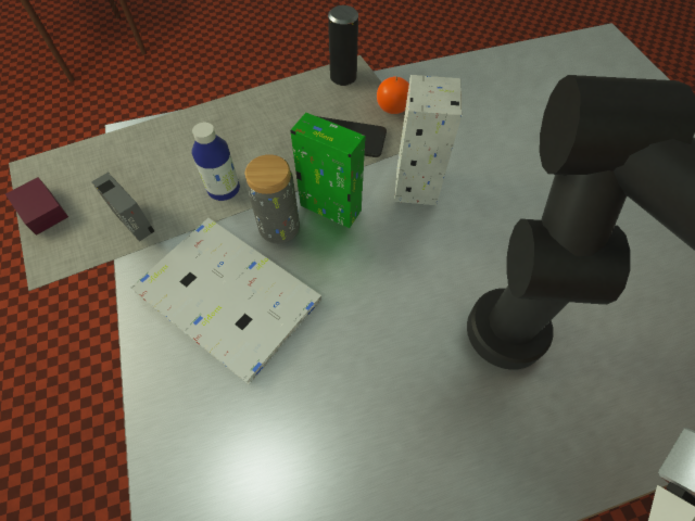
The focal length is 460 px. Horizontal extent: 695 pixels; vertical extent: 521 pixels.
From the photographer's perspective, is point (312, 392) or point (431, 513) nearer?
point (431, 513)

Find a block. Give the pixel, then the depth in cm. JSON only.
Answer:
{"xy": [36, 205], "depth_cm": 70.7}

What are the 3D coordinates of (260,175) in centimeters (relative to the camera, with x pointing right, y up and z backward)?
(-11.6, 11.3, -60.4)

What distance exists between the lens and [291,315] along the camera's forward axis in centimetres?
63.2

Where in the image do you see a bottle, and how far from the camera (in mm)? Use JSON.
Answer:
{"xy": [214, 163], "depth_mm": 678}

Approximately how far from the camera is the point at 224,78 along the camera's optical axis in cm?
230.1

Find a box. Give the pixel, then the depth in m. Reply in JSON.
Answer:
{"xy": [427, 138], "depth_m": 0.627}

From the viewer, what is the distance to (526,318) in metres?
0.53

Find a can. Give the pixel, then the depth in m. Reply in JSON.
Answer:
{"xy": [343, 45], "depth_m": 0.818}

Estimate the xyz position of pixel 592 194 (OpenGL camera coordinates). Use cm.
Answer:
(21.3, 5.7, -39.7)

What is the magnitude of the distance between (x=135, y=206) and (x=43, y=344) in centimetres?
124.6

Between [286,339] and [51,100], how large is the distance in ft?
7.41

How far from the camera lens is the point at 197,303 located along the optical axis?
0.64m

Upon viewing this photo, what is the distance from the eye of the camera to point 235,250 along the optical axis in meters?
0.69

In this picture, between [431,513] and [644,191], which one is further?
[431,513]

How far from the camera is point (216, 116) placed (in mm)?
852

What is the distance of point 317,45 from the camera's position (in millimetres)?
2445

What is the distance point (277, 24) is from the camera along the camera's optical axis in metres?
2.54

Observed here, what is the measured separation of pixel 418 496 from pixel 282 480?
161 mm

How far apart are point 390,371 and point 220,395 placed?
8.79 inches

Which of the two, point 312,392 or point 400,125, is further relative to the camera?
point 400,125
